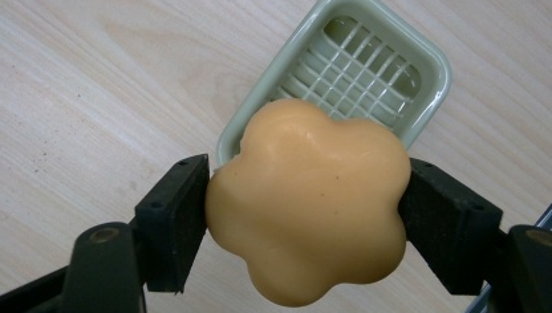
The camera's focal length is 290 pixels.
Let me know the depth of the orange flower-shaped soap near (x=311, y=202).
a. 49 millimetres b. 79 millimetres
b
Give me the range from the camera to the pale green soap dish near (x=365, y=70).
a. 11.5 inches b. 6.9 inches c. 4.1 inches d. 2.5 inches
b
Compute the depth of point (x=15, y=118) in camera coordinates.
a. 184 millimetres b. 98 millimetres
a
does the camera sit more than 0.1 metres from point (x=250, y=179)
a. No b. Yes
a
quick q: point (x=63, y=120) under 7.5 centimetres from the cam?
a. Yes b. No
b
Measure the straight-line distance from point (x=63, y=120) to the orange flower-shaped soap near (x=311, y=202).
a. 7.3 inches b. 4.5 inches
a
